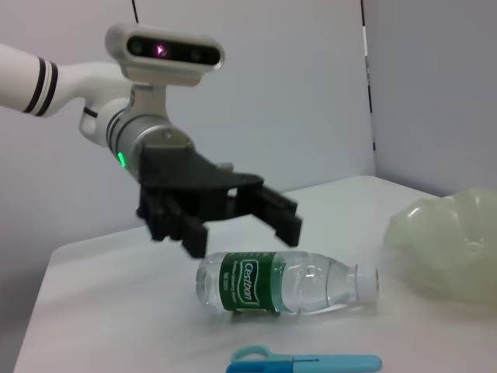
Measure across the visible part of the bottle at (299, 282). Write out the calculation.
Physical size ≈ 17.8 cm
Edges: (196, 282), (377, 282)
Size in pixels = 377 − 196 = 181 px
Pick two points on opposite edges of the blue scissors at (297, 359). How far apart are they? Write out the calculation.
Physical size ≈ 12.6 cm
Edges: (231, 359), (380, 359)
Size in pixels = 380 − 231 = 149 px
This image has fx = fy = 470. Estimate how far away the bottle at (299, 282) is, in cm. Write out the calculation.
Distance from the camera = focal length × physical size / size in pixels = 470 × 17.8 / 181 = 46.2 cm
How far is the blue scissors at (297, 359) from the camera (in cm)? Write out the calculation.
Distance from the camera = focal length × physical size / size in pixels = 470 × 12.6 / 149 = 39.7 cm
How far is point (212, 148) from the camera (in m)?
0.86
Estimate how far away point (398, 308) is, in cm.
45.3
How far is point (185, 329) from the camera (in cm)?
47.6
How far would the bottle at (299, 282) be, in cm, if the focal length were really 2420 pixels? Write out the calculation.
Distance from the camera = focal length × physical size / size in pixels = 2420 × 17.8 / 181 = 238.0 cm
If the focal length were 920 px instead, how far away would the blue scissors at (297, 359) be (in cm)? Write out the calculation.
Distance from the camera = focal length × physical size / size in pixels = 920 × 12.6 / 149 = 77.8 cm
